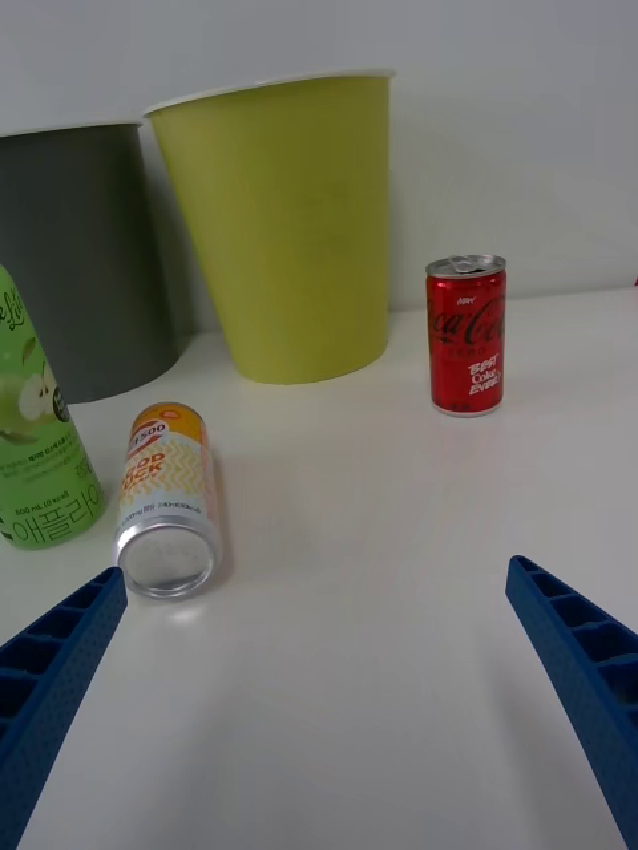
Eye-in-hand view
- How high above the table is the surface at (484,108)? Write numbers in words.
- One hundred ninety-four millimetres
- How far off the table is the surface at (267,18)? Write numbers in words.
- Two hundred ninety-three millimetres
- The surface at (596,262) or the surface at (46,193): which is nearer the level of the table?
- The surface at (596,262)
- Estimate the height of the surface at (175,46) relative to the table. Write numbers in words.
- Two hundred eighty-seven millimetres
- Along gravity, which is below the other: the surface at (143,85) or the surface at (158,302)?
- The surface at (158,302)
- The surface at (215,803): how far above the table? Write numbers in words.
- Zero millimetres
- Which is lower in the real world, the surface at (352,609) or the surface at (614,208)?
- The surface at (352,609)
